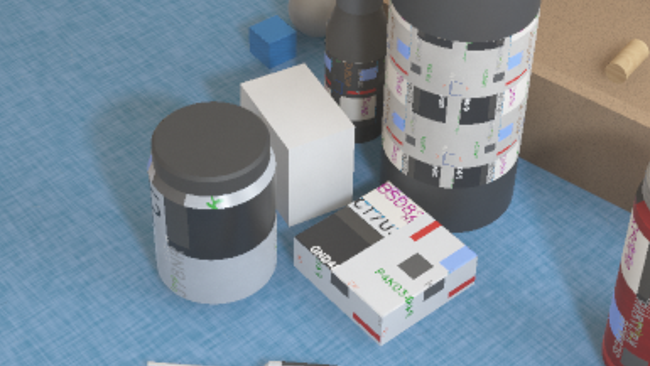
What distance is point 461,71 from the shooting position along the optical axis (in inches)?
31.21

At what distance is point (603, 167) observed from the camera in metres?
0.893

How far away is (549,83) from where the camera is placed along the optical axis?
0.880 metres

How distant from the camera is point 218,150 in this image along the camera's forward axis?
2.574ft

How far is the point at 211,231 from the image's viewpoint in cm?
79.3

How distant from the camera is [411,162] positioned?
0.857m

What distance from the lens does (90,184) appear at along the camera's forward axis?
0.914 m
